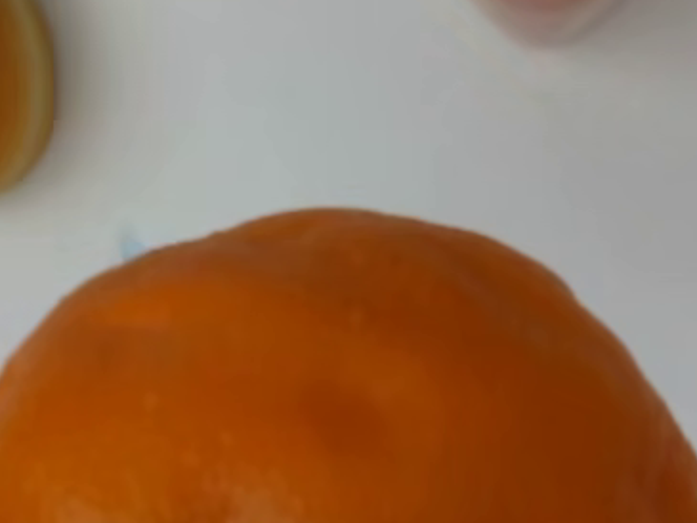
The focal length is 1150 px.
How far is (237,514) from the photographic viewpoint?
3.20 inches

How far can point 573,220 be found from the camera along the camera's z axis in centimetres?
27.3

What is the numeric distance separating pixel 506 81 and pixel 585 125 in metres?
0.021

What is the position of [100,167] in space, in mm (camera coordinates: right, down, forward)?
(-62, -24, 287)

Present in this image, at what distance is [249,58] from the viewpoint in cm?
27.8

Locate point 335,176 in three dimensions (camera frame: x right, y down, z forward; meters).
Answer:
(-0.003, -0.020, 0.279)

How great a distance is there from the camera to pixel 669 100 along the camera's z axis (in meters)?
0.267

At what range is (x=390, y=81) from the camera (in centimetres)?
27.4

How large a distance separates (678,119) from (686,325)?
0.047 meters

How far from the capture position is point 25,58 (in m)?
0.257

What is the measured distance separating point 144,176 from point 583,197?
0.106 meters

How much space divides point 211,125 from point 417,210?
0.054m

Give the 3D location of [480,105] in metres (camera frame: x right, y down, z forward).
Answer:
(0.030, -0.036, 0.272)

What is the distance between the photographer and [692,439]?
0.908 feet

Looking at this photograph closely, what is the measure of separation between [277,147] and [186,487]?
8.01 inches

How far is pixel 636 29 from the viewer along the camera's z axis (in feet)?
0.873

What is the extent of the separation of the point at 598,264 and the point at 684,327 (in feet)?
0.081

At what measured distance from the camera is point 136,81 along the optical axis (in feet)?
0.926
